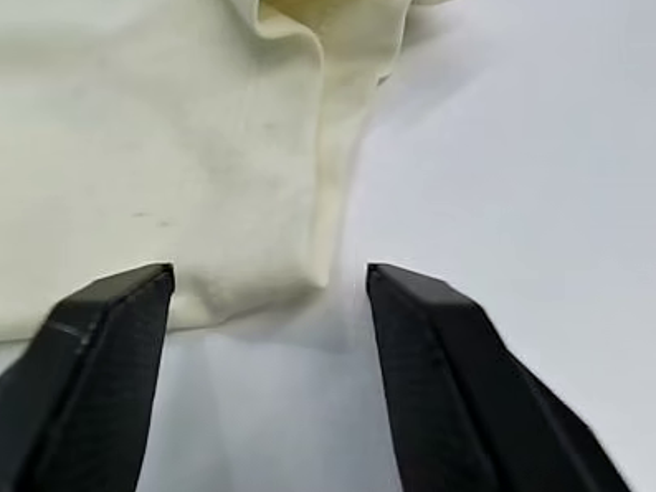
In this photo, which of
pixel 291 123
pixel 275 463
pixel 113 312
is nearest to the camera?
pixel 113 312

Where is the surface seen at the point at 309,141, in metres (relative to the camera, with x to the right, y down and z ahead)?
(-0.005, -0.026, 0.125)

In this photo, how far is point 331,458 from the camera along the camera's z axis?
9.5 centimetres

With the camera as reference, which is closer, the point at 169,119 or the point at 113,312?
the point at 113,312

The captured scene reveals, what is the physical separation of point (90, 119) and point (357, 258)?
0.280ft

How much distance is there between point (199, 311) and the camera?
0.107 meters

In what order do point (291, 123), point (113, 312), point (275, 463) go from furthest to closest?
point (291, 123) → point (275, 463) → point (113, 312)

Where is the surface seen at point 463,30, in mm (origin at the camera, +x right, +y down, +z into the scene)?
(36, -58, 141)

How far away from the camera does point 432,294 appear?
0.268ft

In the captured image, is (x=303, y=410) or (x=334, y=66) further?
(x=334, y=66)

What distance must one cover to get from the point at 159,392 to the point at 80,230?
4.6 centimetres

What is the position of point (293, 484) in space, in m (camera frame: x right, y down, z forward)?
(-0.007, 0.045, 0.094)

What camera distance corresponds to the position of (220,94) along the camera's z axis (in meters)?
0.132

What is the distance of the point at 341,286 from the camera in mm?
114

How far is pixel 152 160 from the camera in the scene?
0.417 feet

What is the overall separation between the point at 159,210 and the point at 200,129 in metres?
0.025

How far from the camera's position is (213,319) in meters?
0.108

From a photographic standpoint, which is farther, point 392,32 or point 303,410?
point 392,32

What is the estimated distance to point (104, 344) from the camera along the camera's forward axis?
65 mm

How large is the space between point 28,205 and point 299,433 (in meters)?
0.090

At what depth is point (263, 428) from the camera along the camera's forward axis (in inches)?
3.89

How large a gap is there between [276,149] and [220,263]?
0.033 meters
